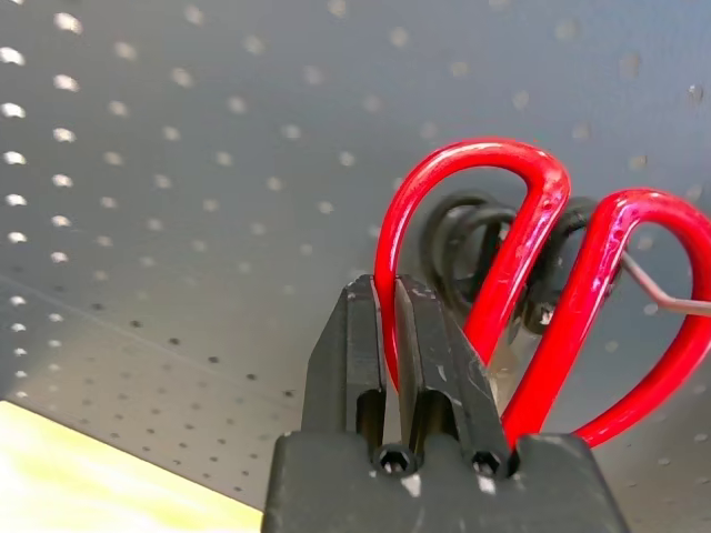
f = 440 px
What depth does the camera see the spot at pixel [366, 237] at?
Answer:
Approximately 0.189 metres.
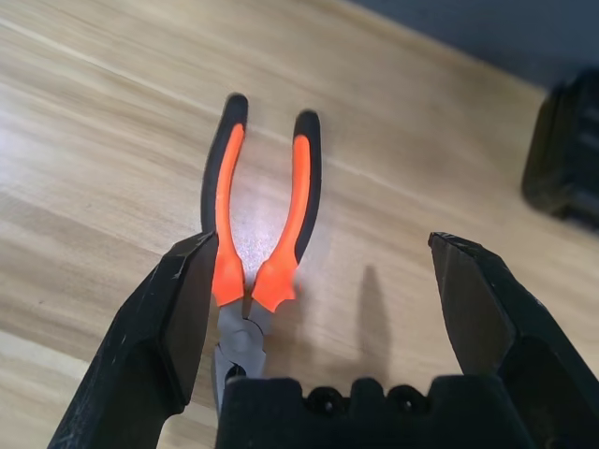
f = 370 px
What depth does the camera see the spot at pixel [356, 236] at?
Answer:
Approximately 0.187 metres.
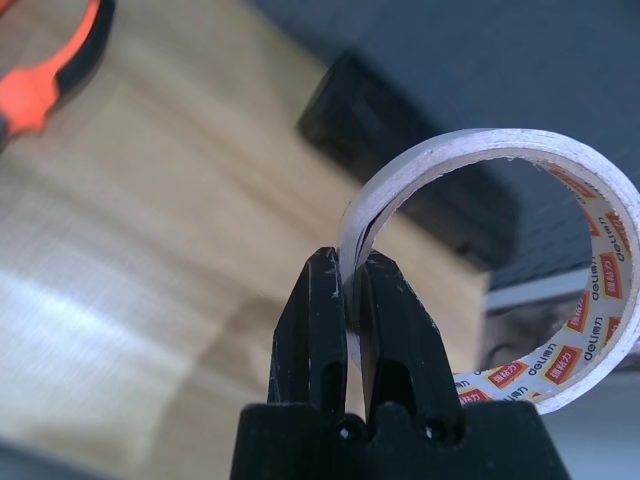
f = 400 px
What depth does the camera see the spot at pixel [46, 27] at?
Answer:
Approximately 0.199 metres.
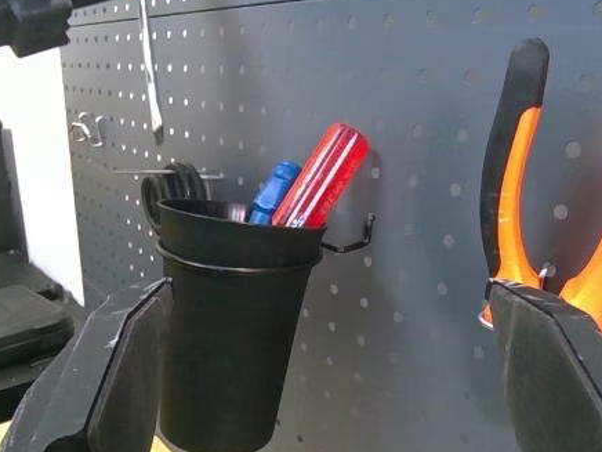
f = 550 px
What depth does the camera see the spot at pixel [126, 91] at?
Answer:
Approximately 0.503 metres.
